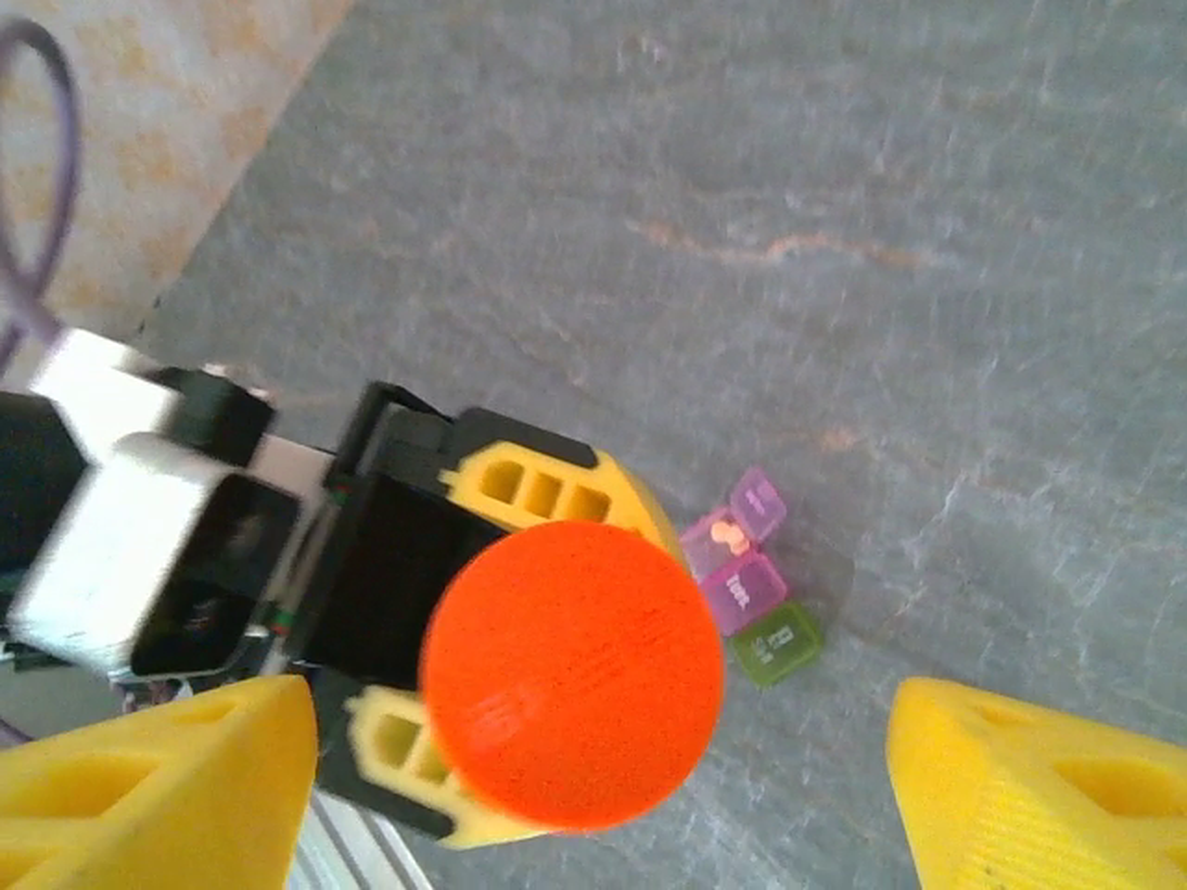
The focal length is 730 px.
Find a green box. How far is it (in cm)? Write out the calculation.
Position in the image: (781, 640)
Edges: (742, 667), (813, 620)
Size in the image = √((813 - 742)² + (667 - 620)²) = 85 px
True size ≈ 4.1 cm
Depth = focal length × true size / size in the image = 730 × 4.1 / 85 = 35.2 cm
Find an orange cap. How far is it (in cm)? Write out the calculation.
Position in the image: (575, 668)
Edges: (572, 523), (572, 827)
Size in the image = 827 - 523 = 304 px
True size ≈ 4.8 cm
Depth = focal length × true size / size in the image = 730 × 4.8 / 304 = 11.5 cm
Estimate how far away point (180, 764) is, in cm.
6.7
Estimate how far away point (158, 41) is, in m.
0.593
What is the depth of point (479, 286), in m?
0.494
